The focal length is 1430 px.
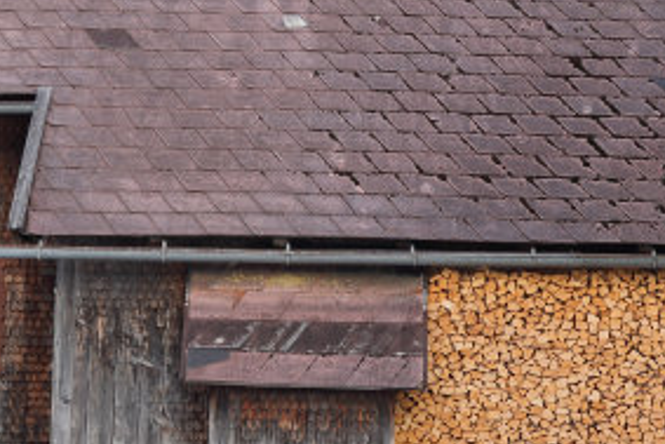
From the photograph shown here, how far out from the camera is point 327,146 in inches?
496

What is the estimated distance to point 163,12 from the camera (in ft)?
44.3

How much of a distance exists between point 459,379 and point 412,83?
8.98 feet

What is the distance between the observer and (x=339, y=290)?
12.2 m

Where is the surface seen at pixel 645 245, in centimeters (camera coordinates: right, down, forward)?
(262, 20, 1226)

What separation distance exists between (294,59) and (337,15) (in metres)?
0.73

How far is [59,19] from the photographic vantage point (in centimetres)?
1335

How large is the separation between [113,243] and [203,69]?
2072 millimetres

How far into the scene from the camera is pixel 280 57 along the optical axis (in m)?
13.2

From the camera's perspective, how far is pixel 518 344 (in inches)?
485

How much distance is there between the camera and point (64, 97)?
12.8 metres

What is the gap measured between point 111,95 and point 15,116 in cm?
101

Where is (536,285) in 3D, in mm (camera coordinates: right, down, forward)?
(1728, 539, 12316)

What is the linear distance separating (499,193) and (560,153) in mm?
725

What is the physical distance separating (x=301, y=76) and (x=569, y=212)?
2736 millimetres

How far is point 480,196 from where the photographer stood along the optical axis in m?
12.3

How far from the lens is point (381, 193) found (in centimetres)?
1227

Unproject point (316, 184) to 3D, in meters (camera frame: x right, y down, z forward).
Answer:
(-0.14, -0.32, 12.30)
